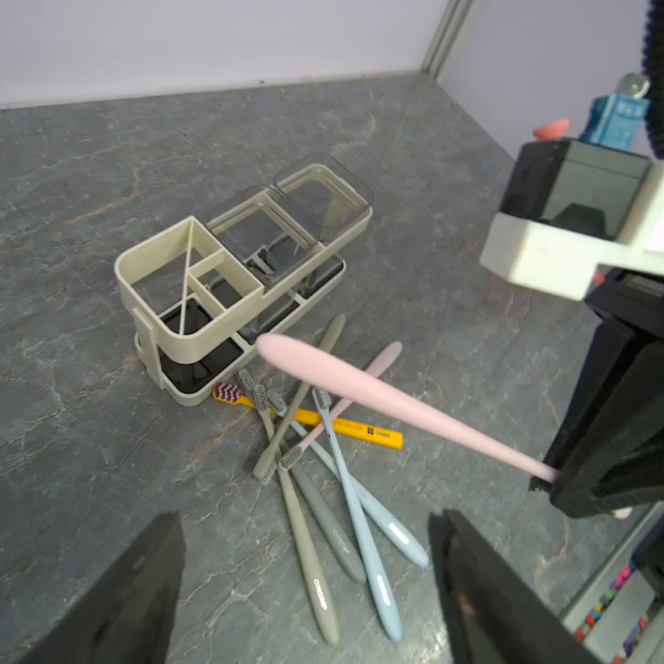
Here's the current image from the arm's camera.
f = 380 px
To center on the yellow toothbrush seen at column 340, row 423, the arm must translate right.
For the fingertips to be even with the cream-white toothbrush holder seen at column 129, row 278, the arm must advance 0.191 m.
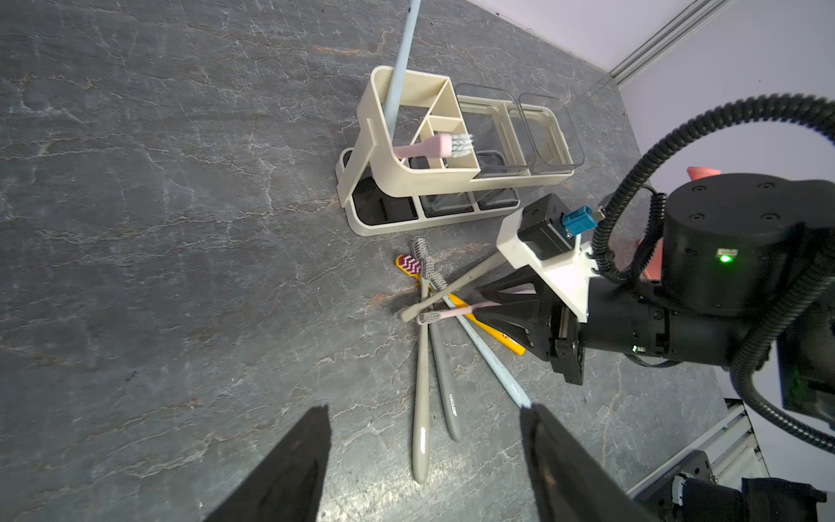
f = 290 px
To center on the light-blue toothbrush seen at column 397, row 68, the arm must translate left.
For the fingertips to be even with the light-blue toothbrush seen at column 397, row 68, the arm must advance 0.179 m.
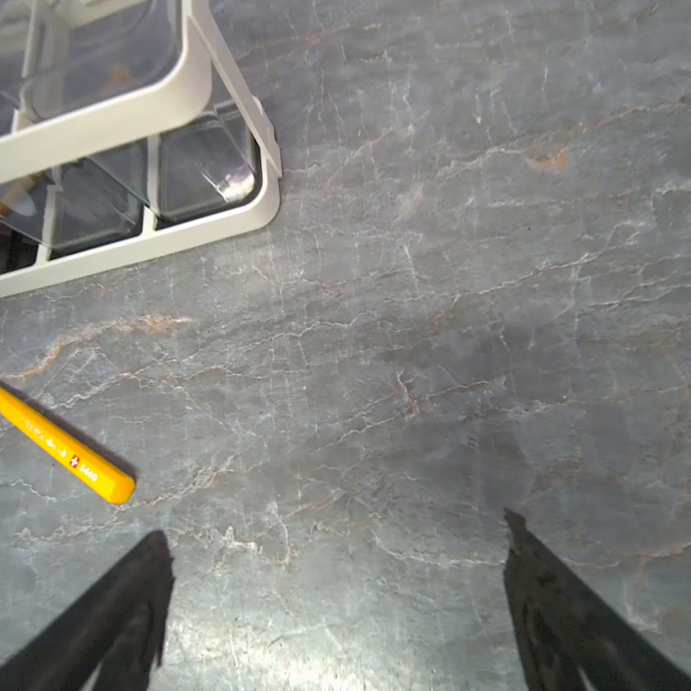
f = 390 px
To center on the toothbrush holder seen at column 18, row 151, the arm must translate left.
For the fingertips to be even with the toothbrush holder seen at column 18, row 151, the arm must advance 0.116 m.
